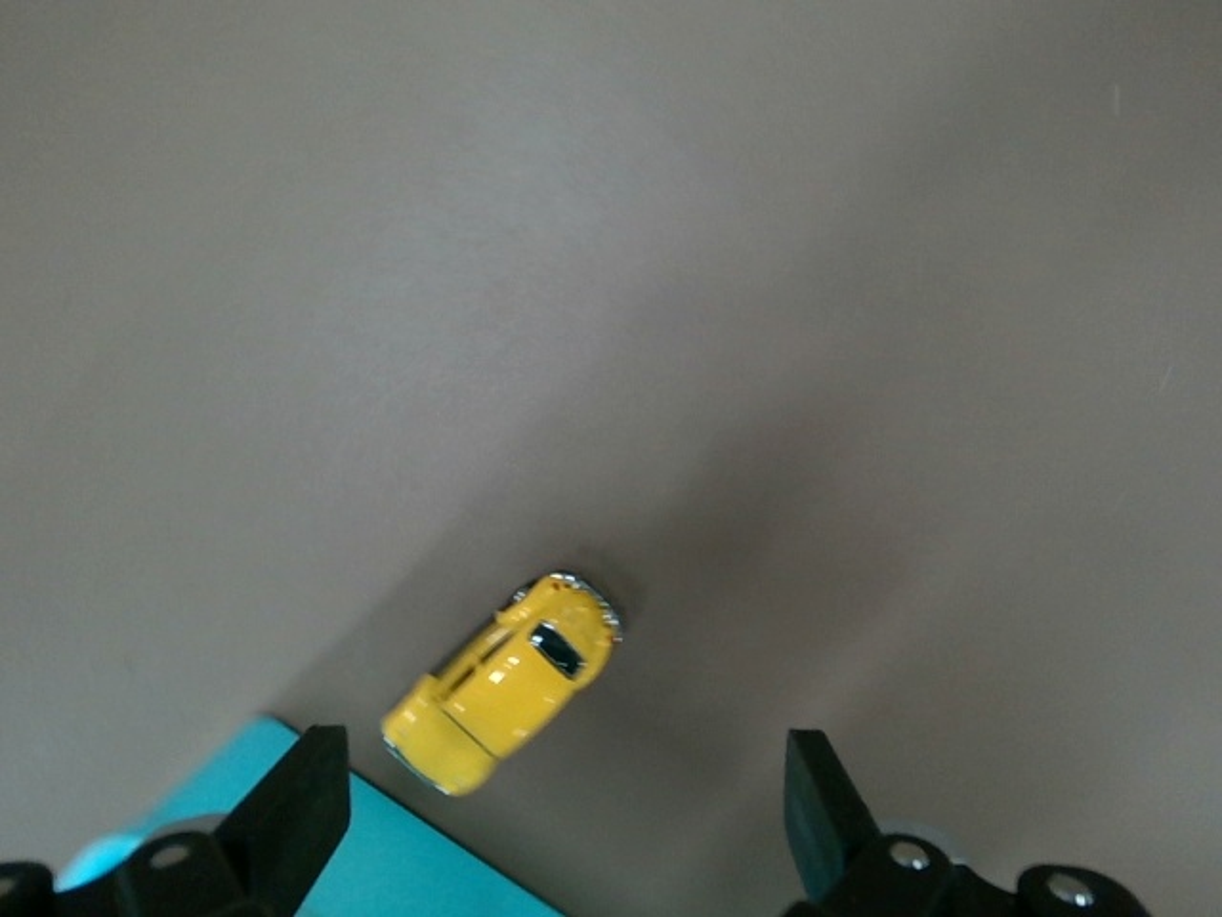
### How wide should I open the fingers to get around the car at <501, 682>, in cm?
4 centimetres.

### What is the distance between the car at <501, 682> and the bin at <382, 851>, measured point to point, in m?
0.08 metres.

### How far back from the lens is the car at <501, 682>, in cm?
27 centimetres.

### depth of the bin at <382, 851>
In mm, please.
279 millimetres.

